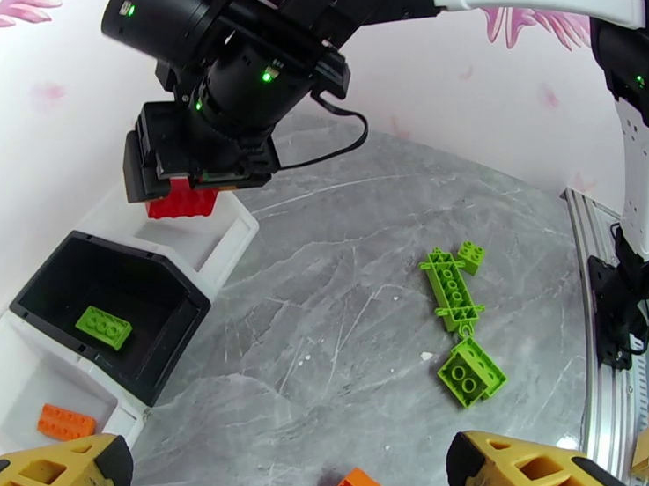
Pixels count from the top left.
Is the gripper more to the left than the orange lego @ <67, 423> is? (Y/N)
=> N
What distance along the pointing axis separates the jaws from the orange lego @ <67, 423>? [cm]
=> 12.7 centimeters
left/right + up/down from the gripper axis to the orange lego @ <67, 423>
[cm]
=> 21.6 centimeters left, 16.6 centimeters down
